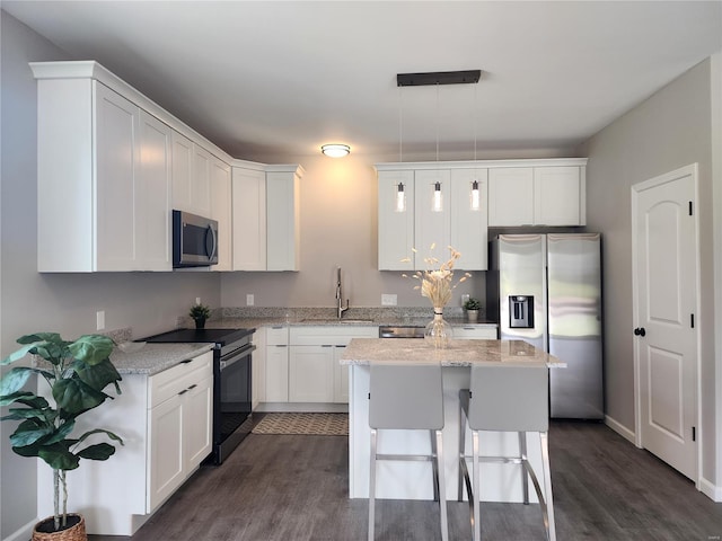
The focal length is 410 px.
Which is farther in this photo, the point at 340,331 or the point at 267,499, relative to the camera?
the point at 340,331

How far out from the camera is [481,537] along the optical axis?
2227mm

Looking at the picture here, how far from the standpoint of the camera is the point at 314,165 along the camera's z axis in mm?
4785

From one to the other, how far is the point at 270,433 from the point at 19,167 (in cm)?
269

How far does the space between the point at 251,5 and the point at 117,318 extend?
2205mm

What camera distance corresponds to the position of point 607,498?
2.59 metres

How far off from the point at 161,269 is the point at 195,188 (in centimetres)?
86

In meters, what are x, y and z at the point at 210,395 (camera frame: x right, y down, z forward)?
(-1.09, 0.90, 2.98)

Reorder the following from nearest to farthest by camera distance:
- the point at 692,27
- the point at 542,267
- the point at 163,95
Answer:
the point at 692,27 → the point at 163,95 → the point at 542,267

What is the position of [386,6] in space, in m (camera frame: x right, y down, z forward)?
(0.13, -1.35, 2.09)

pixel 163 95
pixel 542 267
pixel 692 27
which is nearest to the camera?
pixel 692 27

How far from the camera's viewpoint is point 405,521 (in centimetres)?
237

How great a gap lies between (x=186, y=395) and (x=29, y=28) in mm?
2262

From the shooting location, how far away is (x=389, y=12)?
2.15 metres

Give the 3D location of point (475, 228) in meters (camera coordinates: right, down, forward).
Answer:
(1.22, -0.45, 4.37)

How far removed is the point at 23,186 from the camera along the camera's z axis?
7.03ft

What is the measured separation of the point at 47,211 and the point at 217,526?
1973 millimetres

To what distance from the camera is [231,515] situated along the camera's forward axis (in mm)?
2426

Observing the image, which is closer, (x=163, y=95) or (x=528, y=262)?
(x=163, y=95)

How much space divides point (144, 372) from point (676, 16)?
3.39 metres

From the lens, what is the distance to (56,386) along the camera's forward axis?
1.85 m

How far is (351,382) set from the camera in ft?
8.45

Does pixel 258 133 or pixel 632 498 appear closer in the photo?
pixel 632 498
